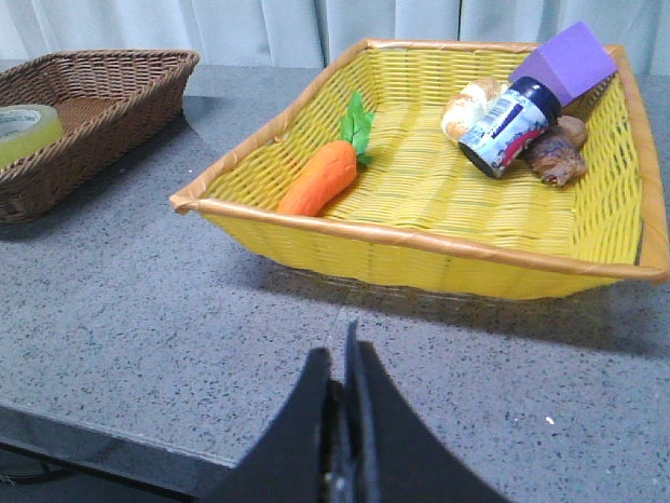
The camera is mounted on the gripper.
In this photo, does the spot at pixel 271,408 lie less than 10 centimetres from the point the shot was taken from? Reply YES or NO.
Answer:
NO.
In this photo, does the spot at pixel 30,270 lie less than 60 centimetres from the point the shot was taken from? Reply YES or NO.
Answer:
YES.
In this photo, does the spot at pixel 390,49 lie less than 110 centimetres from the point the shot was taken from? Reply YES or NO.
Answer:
YES.
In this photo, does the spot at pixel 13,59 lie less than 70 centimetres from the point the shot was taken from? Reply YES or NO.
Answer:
NO.
